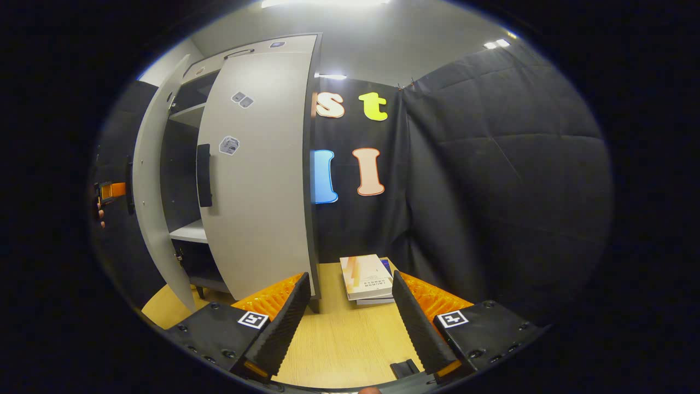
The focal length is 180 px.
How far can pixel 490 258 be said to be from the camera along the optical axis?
556 mm

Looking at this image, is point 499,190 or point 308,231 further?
point 499,190

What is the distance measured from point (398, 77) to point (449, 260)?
153.3 centimetres

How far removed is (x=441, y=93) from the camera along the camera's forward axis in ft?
2.35

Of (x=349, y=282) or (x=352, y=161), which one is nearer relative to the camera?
(x=349, y=282)

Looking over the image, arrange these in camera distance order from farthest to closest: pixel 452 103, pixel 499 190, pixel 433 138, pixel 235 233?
pixel 433 138 > pixel 452 103 > pixel 499 190 > pixel 235 233

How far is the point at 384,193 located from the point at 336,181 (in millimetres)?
316

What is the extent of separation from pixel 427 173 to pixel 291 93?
854 millimetres

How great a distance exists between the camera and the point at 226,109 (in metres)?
0.29

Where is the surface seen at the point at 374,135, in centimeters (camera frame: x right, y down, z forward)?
(15.5, -46.3, 101.7)

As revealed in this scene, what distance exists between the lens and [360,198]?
99.8 cm

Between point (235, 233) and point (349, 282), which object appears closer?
point (235, 233)

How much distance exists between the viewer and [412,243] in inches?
41.94

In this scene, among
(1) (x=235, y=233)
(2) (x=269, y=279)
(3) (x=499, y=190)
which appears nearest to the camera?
(1) (x=235, y=233)

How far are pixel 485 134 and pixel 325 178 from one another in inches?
31.52

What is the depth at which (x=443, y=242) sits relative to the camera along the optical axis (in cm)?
83.1

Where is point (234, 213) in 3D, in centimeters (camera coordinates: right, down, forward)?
(-28.3, 3.5, 35.9)

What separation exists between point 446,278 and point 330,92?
4.749 feet

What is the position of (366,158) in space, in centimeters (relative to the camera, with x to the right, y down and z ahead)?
(9.7, -28.1, 99.3)

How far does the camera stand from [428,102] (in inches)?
32.60

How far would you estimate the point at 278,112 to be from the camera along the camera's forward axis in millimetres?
339

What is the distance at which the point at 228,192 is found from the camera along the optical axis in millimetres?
344

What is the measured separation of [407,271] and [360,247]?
413 millimetres
